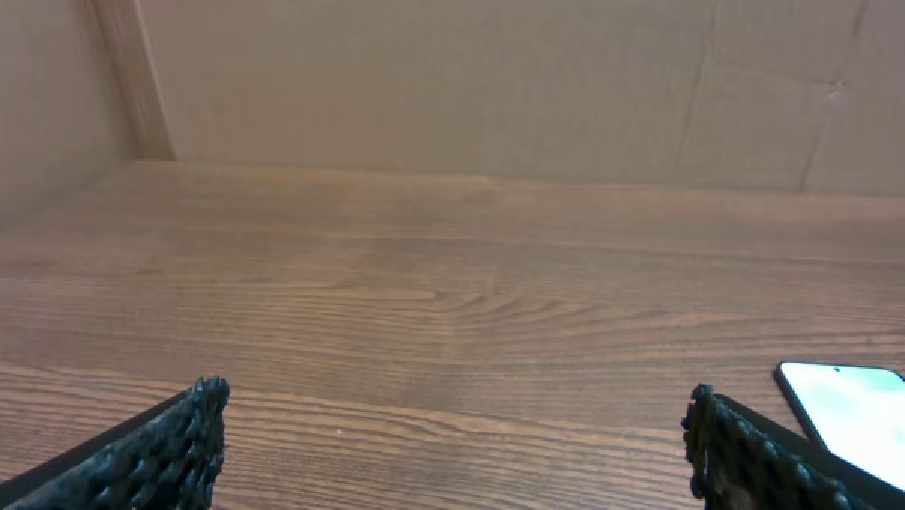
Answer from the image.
displacement to the phone, fingertip origin, gripper axes
[inches] Round it.
Answer:
9 in to the right, 6 in down, 6 in forward
